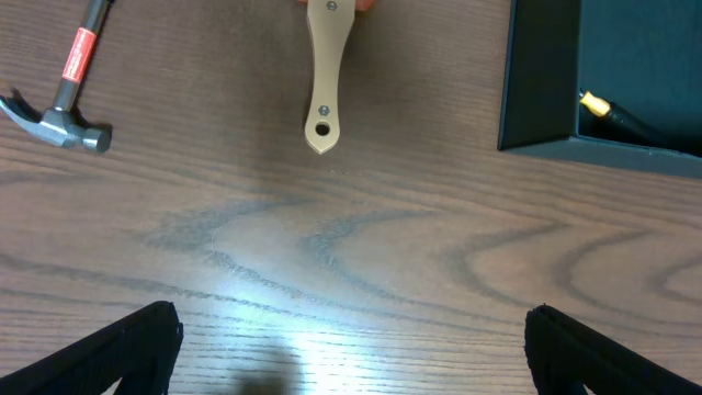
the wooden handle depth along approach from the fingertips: 8.2 inches
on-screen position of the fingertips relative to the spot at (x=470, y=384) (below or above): above
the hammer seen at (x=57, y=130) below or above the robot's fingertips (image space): above
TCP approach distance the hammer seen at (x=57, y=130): 6.0 inches
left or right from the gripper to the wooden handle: left
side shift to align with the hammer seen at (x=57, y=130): left 7.5 inches
